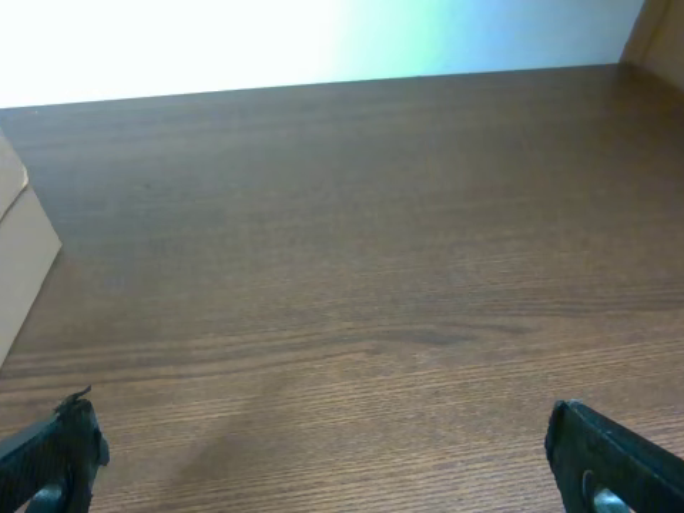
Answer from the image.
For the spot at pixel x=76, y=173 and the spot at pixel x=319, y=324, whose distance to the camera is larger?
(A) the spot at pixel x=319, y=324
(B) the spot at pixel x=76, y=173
(B) the spot at pixel x=76, y=173
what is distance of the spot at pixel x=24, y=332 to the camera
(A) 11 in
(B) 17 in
(A) 11 in
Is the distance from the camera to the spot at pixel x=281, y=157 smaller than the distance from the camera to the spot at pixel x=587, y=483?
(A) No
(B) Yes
(A) No
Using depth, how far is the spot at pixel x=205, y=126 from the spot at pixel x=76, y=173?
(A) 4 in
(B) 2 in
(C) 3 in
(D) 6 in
(D) 6 in
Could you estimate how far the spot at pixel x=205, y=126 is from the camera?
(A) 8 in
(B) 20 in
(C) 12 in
(B) 20 in
